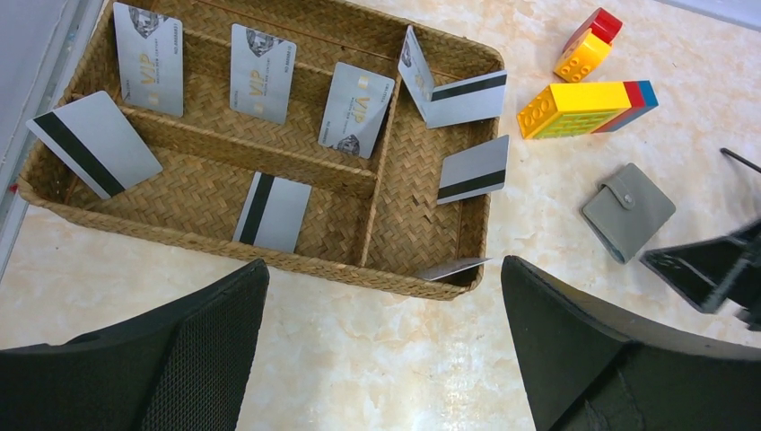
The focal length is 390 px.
Q: Where should a robot be, left or right of the grey card holder seen at (627, 211), to push it away from the side edge of the picture it's nearest?
A: right
Q: If an object at the centre and the VIP card seen at (262, 57) were listed from right to left, would the VIP card seen at (262, 57) be listed after or before the centre object?
A: after
